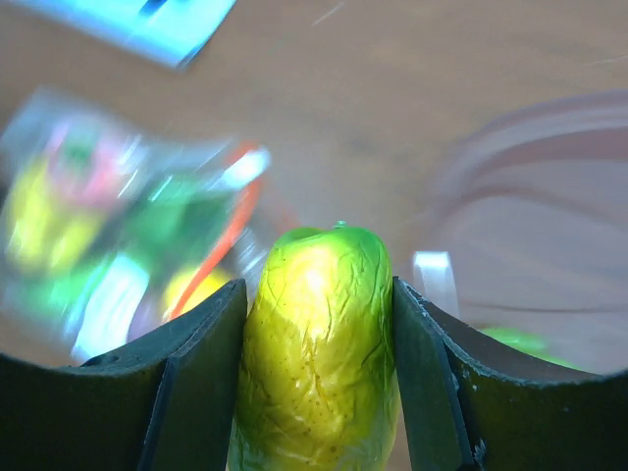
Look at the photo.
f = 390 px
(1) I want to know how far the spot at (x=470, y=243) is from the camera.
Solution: 35.2 cm, roughly.
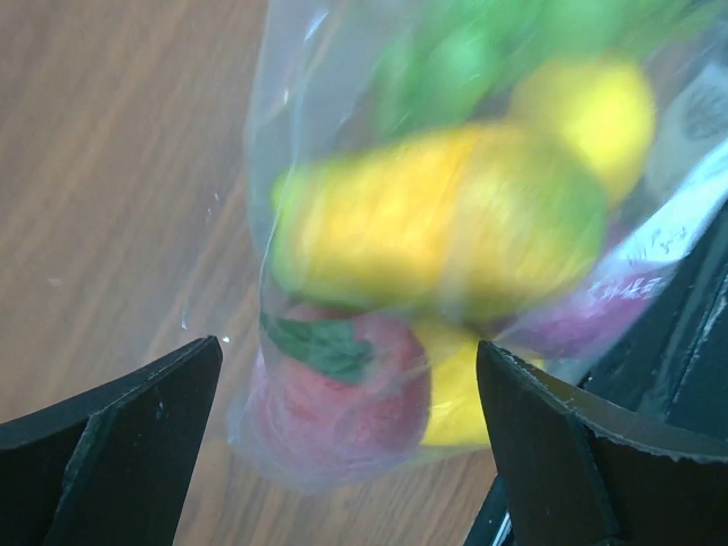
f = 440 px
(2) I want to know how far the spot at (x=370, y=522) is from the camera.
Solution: 27.8 cm, roughly.
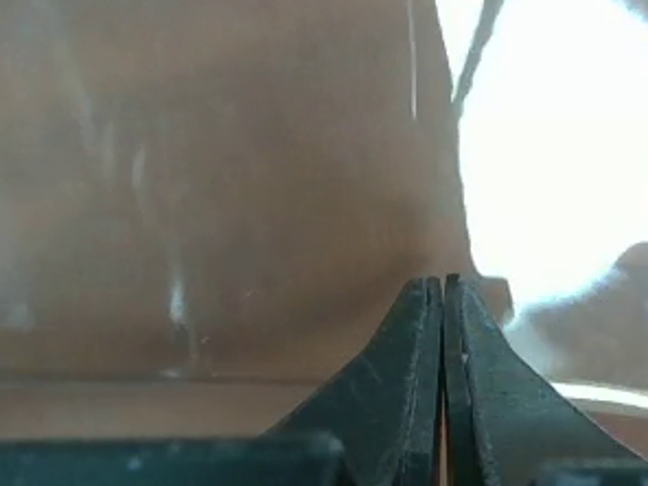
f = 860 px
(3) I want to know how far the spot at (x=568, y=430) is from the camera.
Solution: 8.3 cm, roughly.
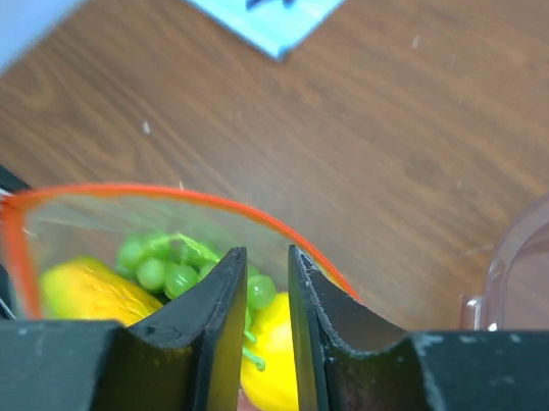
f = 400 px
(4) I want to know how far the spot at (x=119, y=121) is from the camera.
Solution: 46.6 cm, roughly.
